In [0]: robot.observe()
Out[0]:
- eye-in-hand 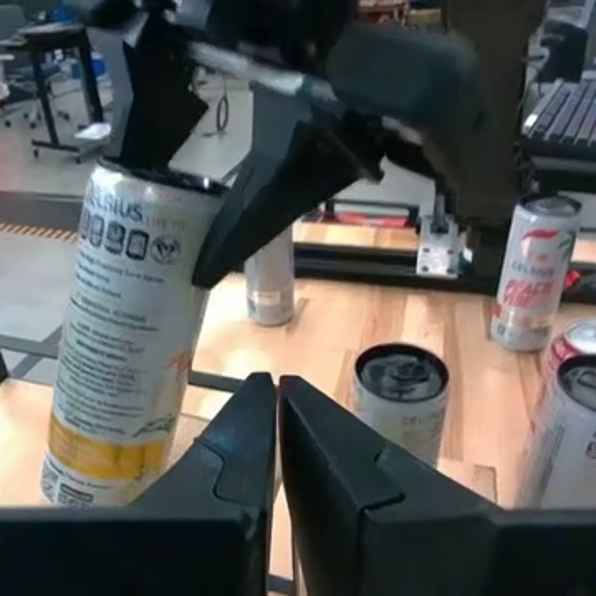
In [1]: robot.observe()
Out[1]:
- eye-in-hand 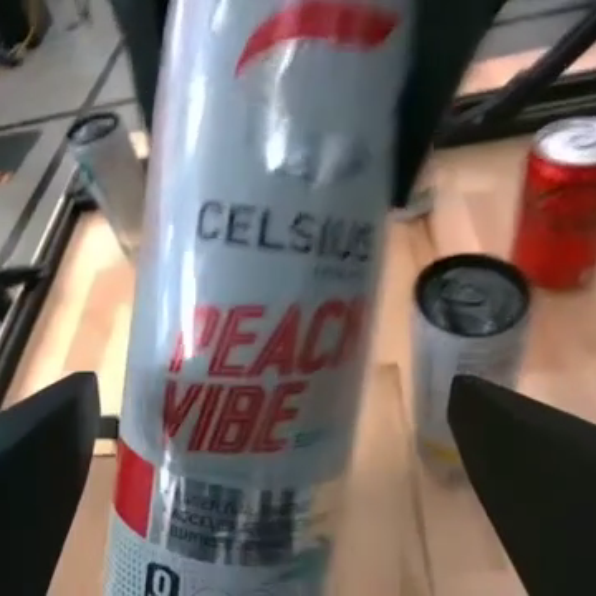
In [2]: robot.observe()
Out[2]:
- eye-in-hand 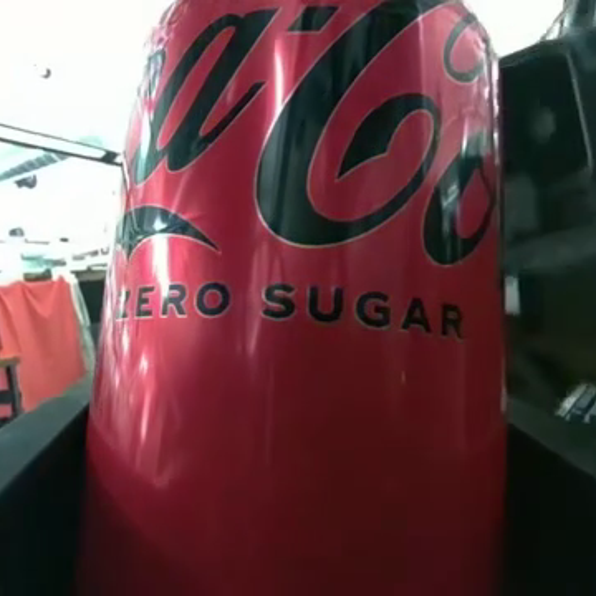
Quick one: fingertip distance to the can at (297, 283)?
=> 0.048 m.
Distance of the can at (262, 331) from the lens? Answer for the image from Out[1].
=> 0.099 m.
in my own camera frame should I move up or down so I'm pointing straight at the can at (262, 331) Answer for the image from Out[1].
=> Up.
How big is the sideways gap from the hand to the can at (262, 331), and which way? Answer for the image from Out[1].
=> Left: 0.003 m.
